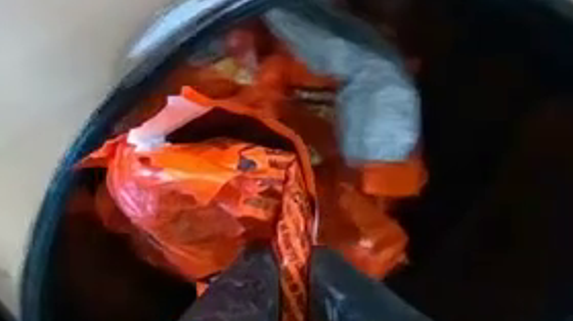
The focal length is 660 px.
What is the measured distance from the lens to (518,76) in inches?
6.43

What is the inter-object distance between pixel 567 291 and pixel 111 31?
0.161 metres

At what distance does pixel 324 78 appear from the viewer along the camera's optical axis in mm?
150

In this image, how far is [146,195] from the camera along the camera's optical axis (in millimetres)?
112

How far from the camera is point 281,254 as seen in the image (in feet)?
0.338

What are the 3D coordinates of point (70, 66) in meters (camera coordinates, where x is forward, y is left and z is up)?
(0.225, 0.075, 0.033)

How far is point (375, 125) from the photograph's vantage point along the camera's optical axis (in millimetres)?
154

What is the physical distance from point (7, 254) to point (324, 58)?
0.532ft

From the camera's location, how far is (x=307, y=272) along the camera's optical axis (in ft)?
0.308

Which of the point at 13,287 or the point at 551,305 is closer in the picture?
the point at 551,305

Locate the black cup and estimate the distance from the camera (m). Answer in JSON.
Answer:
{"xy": [557, 201], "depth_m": 0.173}

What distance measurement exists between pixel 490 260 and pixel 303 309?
0.104 m

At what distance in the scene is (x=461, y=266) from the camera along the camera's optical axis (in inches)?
7.46

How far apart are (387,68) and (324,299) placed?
3.03 inches

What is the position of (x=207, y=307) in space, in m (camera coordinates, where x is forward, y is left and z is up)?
(0.079, 0.010, -0.018)

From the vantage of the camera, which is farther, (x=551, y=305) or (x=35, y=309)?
(x=551, y=305)

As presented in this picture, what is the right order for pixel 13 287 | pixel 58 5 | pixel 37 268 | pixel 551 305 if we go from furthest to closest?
pixel 13 287
pixel 58 5
pixel 551 305
pixel 37 268

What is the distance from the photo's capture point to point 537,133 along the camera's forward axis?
17.0 centimetres
